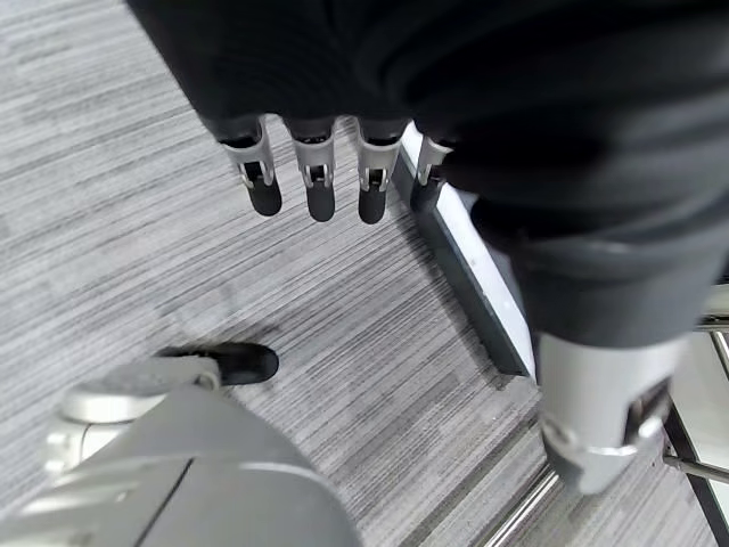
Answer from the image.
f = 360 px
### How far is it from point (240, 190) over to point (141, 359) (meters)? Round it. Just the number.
0.31

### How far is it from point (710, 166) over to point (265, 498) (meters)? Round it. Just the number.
0.15

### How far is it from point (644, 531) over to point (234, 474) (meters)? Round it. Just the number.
1.17

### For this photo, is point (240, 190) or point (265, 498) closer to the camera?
point (265, 498)

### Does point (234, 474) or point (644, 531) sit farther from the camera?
point (644, 531)

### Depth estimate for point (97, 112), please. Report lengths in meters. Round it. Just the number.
0.54

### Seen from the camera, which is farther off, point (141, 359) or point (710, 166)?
point (141, 359)

